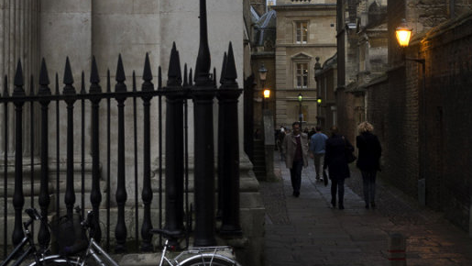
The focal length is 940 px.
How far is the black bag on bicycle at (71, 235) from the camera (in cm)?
679.7
